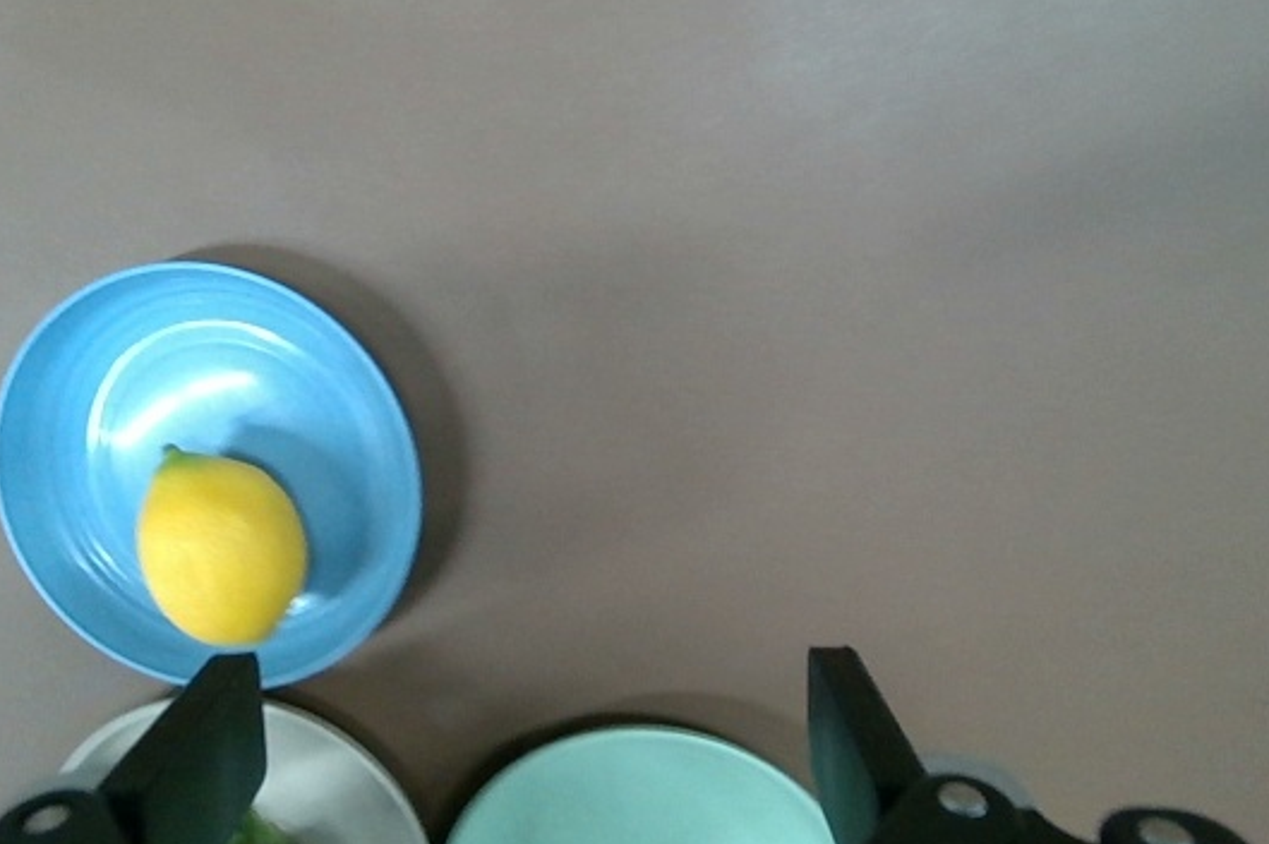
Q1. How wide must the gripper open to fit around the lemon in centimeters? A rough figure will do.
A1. about 7 cm

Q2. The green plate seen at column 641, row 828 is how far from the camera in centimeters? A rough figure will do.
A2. about 44 cm

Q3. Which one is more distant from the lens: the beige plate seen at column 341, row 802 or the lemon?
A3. the beige plate

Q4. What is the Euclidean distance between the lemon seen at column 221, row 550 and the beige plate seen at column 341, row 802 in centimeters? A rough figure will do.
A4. about 16 cm

